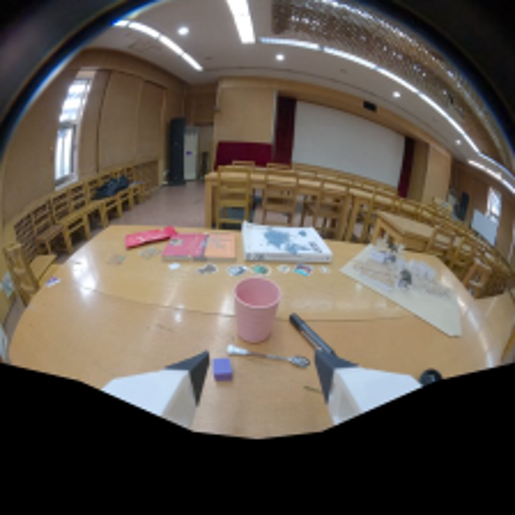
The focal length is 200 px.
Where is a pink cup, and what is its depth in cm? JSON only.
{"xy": [256, 300], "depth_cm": 38.4}
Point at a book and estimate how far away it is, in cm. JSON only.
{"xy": [260, 242], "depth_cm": 64.3}
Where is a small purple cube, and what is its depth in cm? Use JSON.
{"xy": [221, 369], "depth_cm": 27.2}
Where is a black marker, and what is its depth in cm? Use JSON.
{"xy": [297, 323], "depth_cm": 38.6}
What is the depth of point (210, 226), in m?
2.36
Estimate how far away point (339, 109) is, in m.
4.95
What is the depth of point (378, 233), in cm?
155.5
